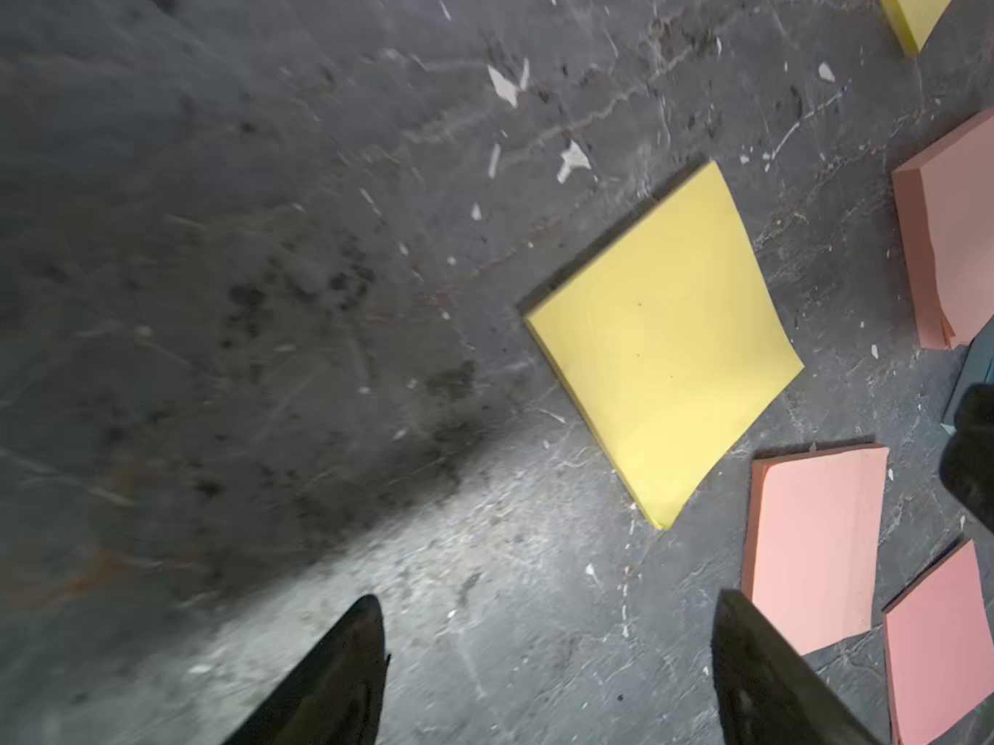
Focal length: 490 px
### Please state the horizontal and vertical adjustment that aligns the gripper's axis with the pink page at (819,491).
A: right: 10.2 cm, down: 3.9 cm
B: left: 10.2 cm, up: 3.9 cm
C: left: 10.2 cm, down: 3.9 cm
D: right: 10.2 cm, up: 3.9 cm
A

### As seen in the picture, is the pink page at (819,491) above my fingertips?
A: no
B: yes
B

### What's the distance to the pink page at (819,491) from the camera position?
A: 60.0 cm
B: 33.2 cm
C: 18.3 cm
C

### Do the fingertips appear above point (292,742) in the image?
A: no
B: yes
B

